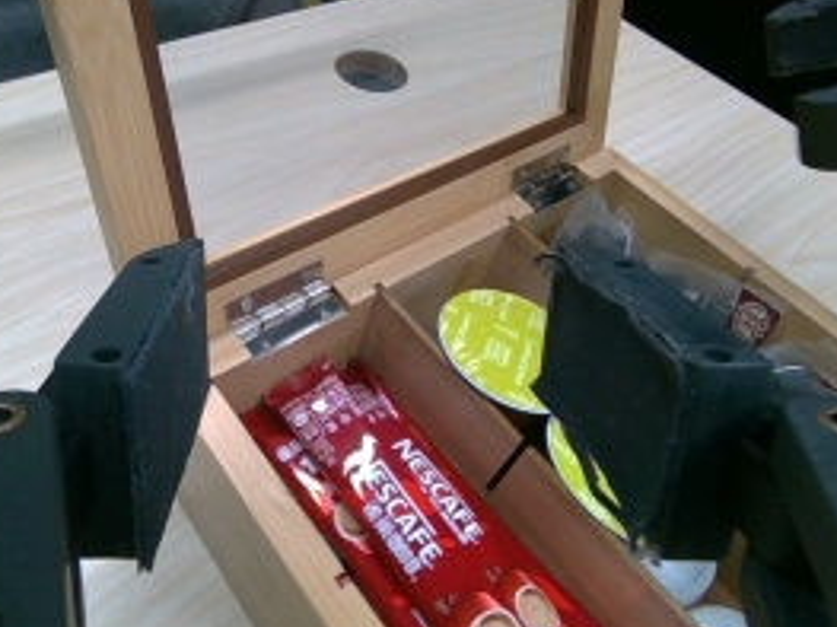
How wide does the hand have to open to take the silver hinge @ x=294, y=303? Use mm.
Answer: Approx. 20 mm.
